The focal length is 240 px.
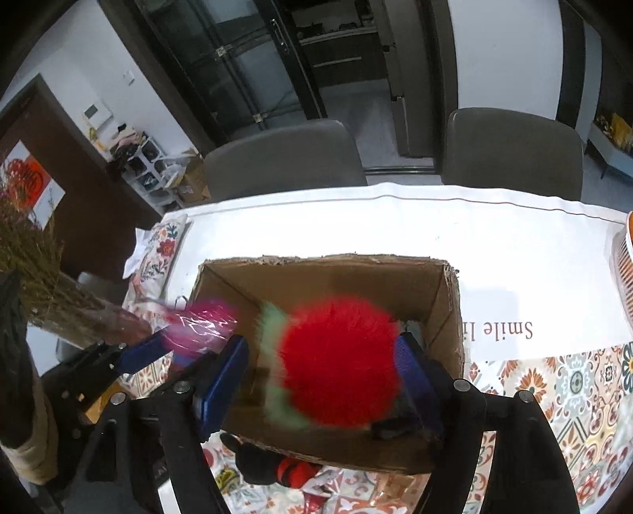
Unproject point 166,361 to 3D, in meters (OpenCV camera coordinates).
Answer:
(-0.291, 0.169, 0.375)

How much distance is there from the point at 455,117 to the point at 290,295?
41.4cm

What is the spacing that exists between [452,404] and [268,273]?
0.19 metres

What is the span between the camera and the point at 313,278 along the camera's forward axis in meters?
0.22

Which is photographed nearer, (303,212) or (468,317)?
(468,317)

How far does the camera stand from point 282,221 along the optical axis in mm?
448

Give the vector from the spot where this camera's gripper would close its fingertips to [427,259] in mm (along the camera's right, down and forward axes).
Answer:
(77, -46, 36)

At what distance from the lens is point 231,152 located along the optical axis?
1.535 feet

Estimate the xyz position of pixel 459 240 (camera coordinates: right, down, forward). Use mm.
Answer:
(210, -48, 323)

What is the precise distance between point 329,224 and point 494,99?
3.663 feet

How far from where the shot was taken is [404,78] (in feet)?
3.10

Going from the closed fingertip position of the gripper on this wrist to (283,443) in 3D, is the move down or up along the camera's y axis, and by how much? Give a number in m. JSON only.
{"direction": "down", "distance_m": 0.088}

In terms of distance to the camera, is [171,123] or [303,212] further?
[171,123]

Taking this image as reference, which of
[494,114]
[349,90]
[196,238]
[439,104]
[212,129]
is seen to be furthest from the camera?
[349,90]

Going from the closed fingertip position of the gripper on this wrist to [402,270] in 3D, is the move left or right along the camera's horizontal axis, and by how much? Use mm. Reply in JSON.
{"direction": "right", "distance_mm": 61}

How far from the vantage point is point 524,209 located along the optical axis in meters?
0.30

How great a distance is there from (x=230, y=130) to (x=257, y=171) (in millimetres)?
1210

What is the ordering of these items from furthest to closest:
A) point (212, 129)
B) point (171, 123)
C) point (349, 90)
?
point (349, 90), point (212, 129), point (171, 123)

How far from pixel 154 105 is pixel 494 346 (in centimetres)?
186.7

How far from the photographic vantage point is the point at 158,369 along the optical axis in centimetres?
37.2

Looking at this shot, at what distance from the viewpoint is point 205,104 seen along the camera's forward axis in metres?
1.14

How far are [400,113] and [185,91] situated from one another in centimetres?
133.6

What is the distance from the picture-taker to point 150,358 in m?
0.13

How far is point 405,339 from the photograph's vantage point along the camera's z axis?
0.352 ft

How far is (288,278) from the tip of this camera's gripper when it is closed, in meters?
0.11

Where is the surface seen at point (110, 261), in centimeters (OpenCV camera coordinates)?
(-151.7, -7.8, 128.4)

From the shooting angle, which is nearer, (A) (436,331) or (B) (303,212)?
(A) (436,331)
